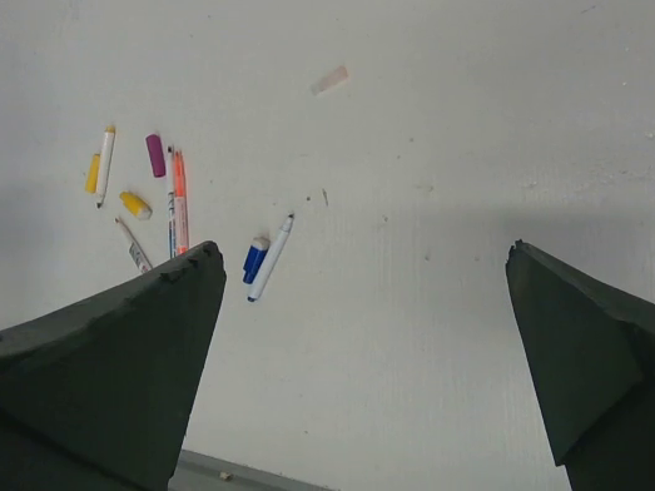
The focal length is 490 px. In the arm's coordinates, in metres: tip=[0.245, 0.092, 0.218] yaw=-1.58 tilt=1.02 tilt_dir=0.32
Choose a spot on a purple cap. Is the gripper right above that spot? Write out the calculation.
Purple cap: at (152, 140)
Where the gripper would land: (505, 235)
Offset right in the image ≈ -0.340 m
Offset up in the image ≈ 0.086 m
Image right, in the arm's axes = (cos(yaw), sin(yaw)) = (cos(-1.58), sin(-1.58)) = (-0.009, -1.000)
Image up, in the arm's axes = (-sin(yaw), cos(yaw)) = (1.000, -0.009)
Move = offset right · image right + offset up · image up = -0.340 · (-0.009, -1.000) + 0.086 · (1.000, -0.009) = (0.089, 0.339) m
Target = tip + move = (0.245, 0.092) + (0.089, 0.339) = (0.334, 0.431) m
Length of the move = √(0.089² + 0.339²) = 0.350 m
Lined up (within 0.02 m)? 0.350 ≥ 0.02, so no
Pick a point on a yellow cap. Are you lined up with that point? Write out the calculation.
Yellow cap: at (138, 208)
Where the gripper would land: (505, 235)
Offset right in the image ≈ -0.354 m
Offset up in the image ≈ 0.020 m
Image right, in the arm's axes = (cos(yaw), sin(yaw)) = (cos(-1.58), sin(-1.58)) = (-0.009, -1.000)
Image up, in the arm's axes = (-sin(yaw), cos(yaw)) = (1.000, -0.009)
Move = offset right · image right + offset up · image up = -0.354 · (-0.009, -1.000) + 0.020 · (1.000, -0.009) = (0.023, 0.354) m
Target = tip + move = (0.245, 0.092) + (0.023, 0.354) = (0.268, 0.446) m
Length of the move = √(0.023² + 0.354²) = 0.355 m
Lined up (within 0.02 m)? 0.355 ≥ 0.02, so no
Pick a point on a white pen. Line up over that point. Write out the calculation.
White pen: at (272, 256)
Where the gripper would land: (505, 235)
Offset right in the image ≈ -0.194 m
Offset up in the image ≈ -0.022 m
Image right, in the arm's axes = (cos(yaw), sin(yaw)) = (cos(-1.58), sin(-1.58)) = (-0.009, -1.000)
Image up, in the arm's axes = (-sin(yaw), cos(yaw)) = (1.000, -0.009)
Move = offset right · image right + offset up · image up = -0.194 · (-0.009, -1.000) + (-0.022) · (1.000, -0.009) = (-0.020, 0.194) m
Target = tip + move = (0.245, 0.092) + (-0.020, 0.194) = (0.225, 0.286) m
Length of the move = √((-0.020)² + 0.194²) = 0.195 m
Lined up already (within 0.02 m)? 0.195 ≥ 0.02, so no
